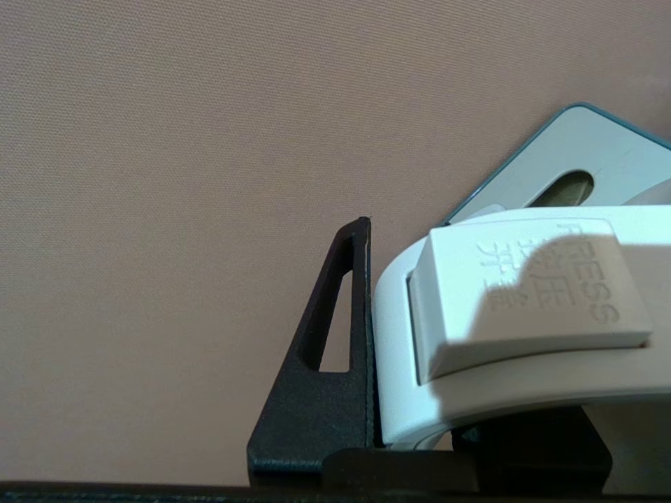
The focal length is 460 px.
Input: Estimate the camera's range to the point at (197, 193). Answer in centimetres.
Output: 28.1 cm
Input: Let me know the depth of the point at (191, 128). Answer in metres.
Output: 0.259 m
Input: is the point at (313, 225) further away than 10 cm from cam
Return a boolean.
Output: True
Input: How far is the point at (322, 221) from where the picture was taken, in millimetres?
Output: 318 mm
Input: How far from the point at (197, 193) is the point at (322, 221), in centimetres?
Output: 8.4 cm
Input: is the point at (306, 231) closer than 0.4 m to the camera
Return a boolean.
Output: True
